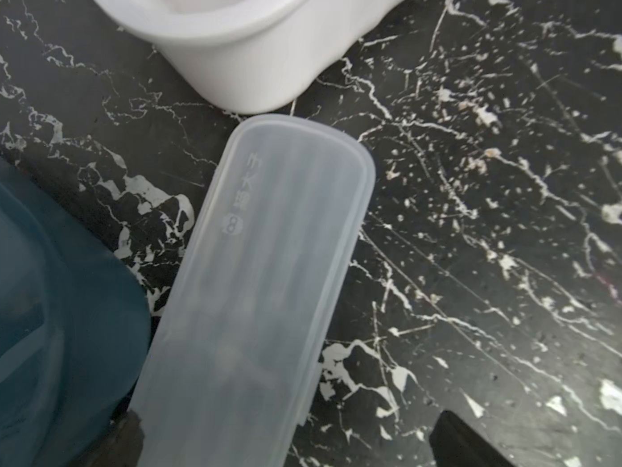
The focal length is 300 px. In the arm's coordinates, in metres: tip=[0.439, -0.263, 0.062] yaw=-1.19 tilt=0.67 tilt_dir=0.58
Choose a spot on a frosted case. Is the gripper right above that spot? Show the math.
Frosted case: at (279, 256)
Spot straight below the gripper: (306, 391)
Error right in the picture ≈ -0.012 m
Error up in the picture ≈ 0.059 m
Picture right, in the arm's axes = (cos(yaw), sin(yaw)) = (cos(-1.19), sin(-1.19)) = (0.372, -0.928)
Picture up, in the arm's axes = (-sin(yaw), cos(yaw)) = (0.928, 0.372)
Move = error right × picture right + error up × picture up = -0.012 × (0.372, -0.928) + 0.059 × (0.928, 0.372) = (0.050, 0.033) m
Goal = tip + move = (0.439, -0.263) + (0.050, 0.033) = (0.489, -0.230) m
Length of the move = √(0.050² + 0.033²) = 0.060 m
Lined up (within 0.02 m)? 0.060 ≥ 0.02, so no
